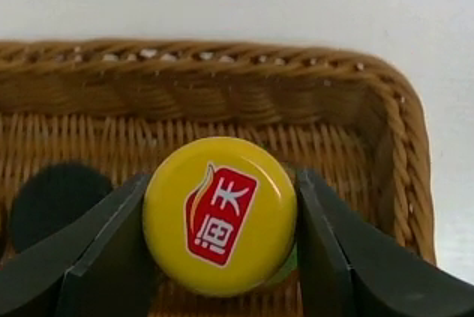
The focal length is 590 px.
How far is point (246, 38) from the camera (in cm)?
36.2
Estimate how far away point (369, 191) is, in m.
0.305
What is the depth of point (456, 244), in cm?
30.4
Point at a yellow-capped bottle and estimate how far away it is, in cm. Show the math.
Location: (221, 199)
Edges: (219, 137), (219, 295)
Apparent size = 295 - 137 = 158 px
True size ≈ 3.2 cm
Depth = focal length · true size / apparent size = 590 · 3.2 / 158 = 11.9 cm
